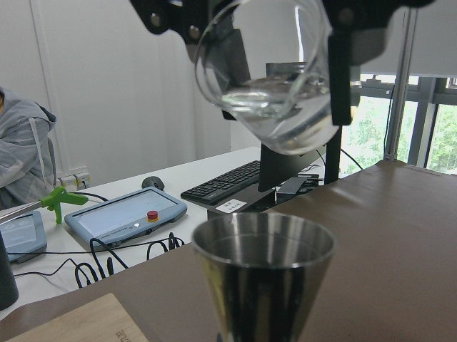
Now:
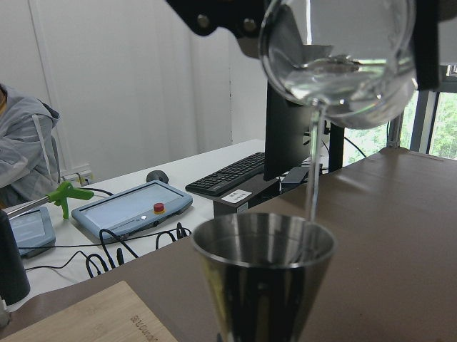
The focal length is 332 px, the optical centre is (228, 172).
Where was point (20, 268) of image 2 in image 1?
[9, 274]
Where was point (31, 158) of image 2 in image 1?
[27, 161]
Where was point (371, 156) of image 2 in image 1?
[368, 168]
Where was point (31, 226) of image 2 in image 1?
[23, 230]
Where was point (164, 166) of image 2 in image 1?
[160, 172]
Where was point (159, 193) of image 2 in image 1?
[154, 200]
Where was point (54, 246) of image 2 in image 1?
[45, 252]
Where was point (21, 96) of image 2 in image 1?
[18, 99]
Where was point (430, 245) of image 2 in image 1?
[423, 263]
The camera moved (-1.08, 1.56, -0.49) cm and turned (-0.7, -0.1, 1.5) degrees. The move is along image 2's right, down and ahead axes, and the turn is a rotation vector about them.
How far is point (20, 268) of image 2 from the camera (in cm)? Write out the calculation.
Match in image 1: (9, 274)
Lens distortion: small
Corrected for the turn = (9, 274) rotated by (0.7, 0.1, -1.5) degrees = (13, 275)
Disparity in x = 13 - 20 = -7 px, too small to triangulate
Estimated depth ≈ 66.2 cm
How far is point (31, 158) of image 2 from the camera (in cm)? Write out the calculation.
Match in image 1: (27, 161)
Lens distortion: small
Corrected for the turn = (27, 161) rotated by (0.7, 0.1, -1.5) degrees = (27, 162)
Disparity in x = 27 - 31 = -4 px, too small to triangulate
Estimated depth ≈ 105.5 cm
